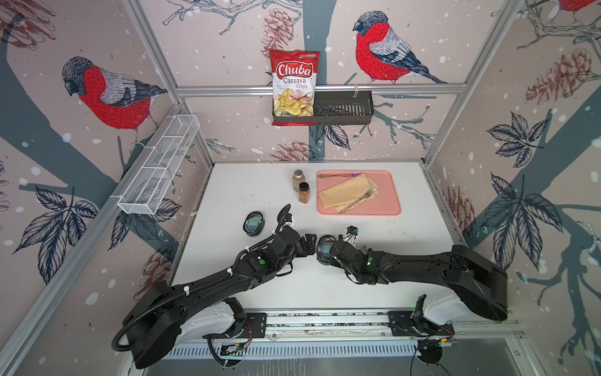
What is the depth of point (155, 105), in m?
0.857
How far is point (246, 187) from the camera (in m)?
1.121
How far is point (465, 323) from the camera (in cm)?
76.2
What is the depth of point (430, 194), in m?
1.099
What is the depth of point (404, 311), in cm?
76.5
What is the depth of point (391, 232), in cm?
96.3
